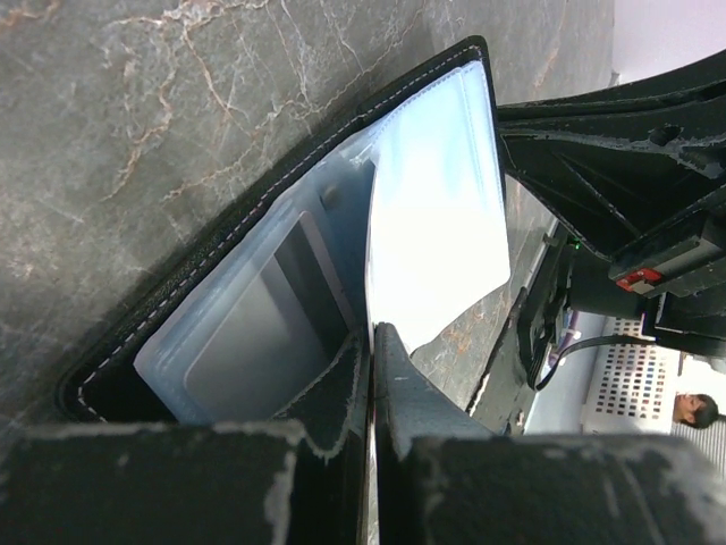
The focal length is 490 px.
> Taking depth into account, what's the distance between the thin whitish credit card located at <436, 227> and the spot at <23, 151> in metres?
~0.122 metres
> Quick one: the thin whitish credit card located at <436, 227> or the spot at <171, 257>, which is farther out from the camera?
the thin whitish credit card located at <436, 227>
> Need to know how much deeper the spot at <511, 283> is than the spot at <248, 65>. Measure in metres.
~0.199 metres
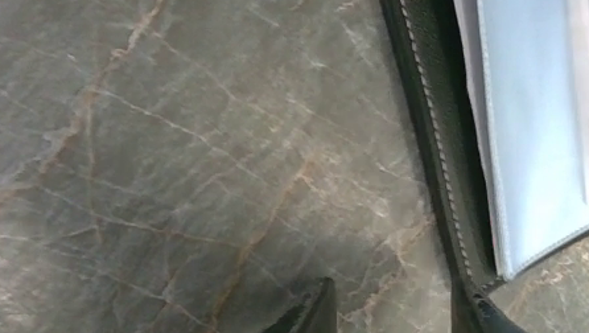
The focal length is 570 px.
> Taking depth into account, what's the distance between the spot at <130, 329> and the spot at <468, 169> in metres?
~0.097 metres
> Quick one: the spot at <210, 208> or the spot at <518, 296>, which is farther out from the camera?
the spot at <518, 296>
